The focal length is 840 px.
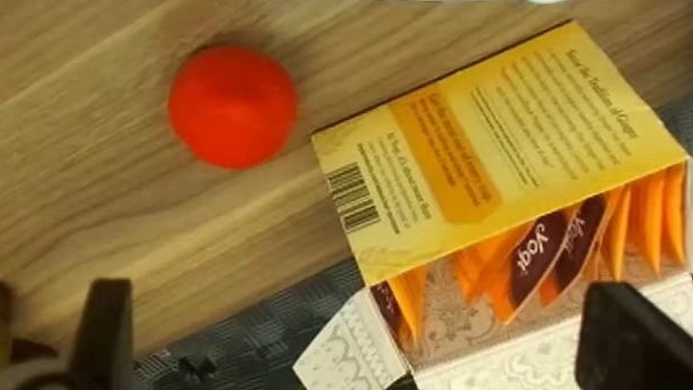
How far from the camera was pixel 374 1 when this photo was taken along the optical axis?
0.311 metres

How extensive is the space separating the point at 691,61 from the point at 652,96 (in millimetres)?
20

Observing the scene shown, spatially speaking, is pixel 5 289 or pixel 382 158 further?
pixel 5 289

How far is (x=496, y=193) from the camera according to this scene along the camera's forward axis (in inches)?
11.88

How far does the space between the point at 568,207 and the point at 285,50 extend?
0.114 m

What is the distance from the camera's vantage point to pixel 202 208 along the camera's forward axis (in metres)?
0.361

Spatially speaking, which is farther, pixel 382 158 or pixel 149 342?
pixel 149 342

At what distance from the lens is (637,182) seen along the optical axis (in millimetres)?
296

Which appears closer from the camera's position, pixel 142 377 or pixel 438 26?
pixel 438 26

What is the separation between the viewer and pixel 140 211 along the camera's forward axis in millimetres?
352

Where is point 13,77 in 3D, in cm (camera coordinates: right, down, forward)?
(-12.0, -4.3, 28.8)

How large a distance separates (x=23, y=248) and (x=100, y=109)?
83 mm

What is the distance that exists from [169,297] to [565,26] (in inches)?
8.29

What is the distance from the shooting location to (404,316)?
33.3 centimetres

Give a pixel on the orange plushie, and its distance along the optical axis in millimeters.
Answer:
(233,106), 274 millimeters

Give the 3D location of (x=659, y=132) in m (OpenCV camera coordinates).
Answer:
(0.100, -0.021, 0.297)

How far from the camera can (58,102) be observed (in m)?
0.302

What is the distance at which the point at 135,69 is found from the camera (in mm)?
301
